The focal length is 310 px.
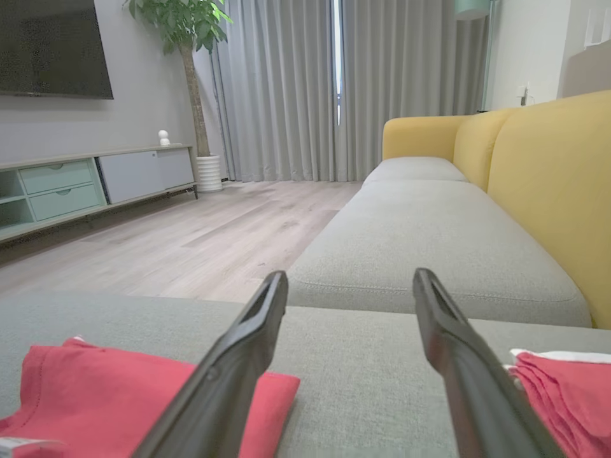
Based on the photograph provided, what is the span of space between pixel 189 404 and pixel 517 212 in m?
1.087

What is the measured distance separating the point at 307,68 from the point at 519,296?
357.5 centimetres

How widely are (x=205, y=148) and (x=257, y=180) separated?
2.619 ft

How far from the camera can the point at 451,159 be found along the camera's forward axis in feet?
7.992

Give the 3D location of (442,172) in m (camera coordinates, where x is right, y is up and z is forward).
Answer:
(0.753, 0.314, 1.676)

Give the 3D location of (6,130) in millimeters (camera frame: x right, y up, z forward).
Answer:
(-1731, 572, 2008)

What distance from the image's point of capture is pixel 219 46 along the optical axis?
374.1cm

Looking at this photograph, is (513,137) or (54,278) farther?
(54,278)

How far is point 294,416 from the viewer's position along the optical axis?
236 mm

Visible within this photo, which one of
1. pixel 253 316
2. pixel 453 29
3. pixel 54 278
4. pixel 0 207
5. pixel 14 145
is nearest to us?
pixel 253 316

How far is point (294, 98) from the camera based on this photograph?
3652mm

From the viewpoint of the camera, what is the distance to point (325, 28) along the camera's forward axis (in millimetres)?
3341

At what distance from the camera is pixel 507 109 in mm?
1403

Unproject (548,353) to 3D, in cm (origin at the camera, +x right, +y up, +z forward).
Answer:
(22.5, -11.6, 25.4)

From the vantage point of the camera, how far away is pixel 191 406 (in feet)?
0.203

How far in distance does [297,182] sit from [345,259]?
320.8 centimetres

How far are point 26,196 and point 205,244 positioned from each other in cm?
95.3

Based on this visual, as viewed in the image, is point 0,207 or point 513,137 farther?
point 0,207

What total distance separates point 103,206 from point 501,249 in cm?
238.1

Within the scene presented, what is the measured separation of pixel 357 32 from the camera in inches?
128.23

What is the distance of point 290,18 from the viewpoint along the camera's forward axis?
343.2 cm

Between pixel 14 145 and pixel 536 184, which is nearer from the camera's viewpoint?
pixel 536 184

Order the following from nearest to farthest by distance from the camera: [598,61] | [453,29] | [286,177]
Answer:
[598,61] < [453,29] < [286,177]
